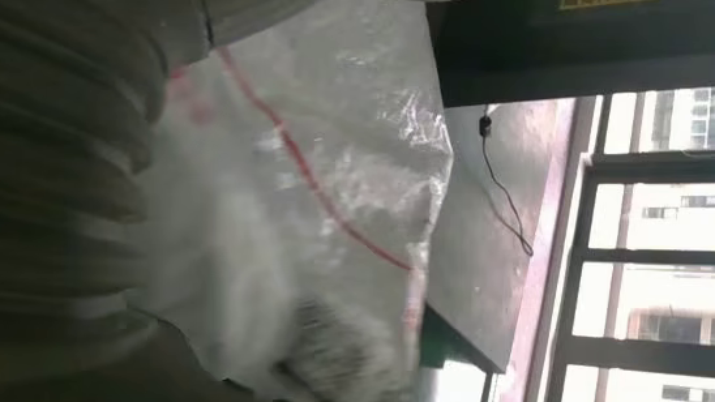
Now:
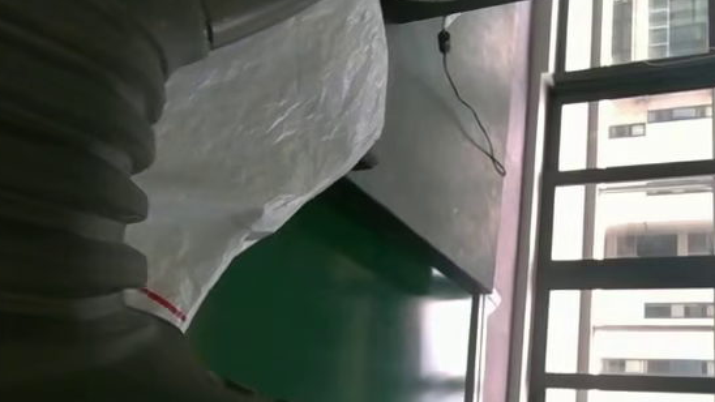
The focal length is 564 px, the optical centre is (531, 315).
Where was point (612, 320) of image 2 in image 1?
[628, 400]
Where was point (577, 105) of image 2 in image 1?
[612, 185]
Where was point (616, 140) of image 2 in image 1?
[648, 220]
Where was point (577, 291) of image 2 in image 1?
[595, 368]
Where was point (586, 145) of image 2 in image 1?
[618, 225]
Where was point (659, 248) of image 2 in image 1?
[682, 332]
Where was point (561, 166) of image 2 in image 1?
[591, 243]
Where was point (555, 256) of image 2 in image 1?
[576, 331]
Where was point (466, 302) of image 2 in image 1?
[479, 378]
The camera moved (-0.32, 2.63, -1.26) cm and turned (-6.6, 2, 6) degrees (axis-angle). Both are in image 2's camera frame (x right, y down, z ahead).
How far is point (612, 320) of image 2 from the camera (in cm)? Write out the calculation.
Match in image 1: (628, 400)
Lens distortion: small
With the camera's turn undone = (628, 400) rotated by (6.6, -2, -6) degrees = (612, 325)
Parallax in y = 325 - 320 = 5 px, too small to triangulate
Depth by eye ~ 275.8 cm
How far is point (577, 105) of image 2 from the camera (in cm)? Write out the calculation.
Match in image 1: (612, 185)
Lens distortion: small
With the camera's turn undone = (612, 185) rotated by (6.6, -2, -6) degrees = (577, 108)
Parallax in y = 108 - 105 = 3 px, too small to triangulate
Depth by eye ~ 311.2 cm
